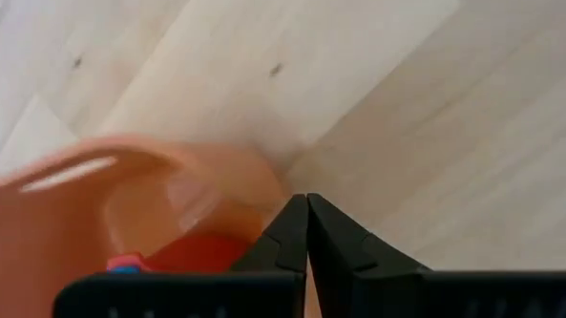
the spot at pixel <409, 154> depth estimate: 13.7 centimetres.
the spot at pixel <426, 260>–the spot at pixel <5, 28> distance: 26.2 centimetres.
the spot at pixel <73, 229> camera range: 16.3 centimetres.
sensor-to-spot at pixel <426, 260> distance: 14.3 centimetres.
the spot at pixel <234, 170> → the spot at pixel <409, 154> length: 8.1 centimetres.
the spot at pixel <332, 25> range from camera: 13.6 centimetres.
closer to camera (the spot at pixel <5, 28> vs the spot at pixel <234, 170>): The spot at pixel <234, 170>.
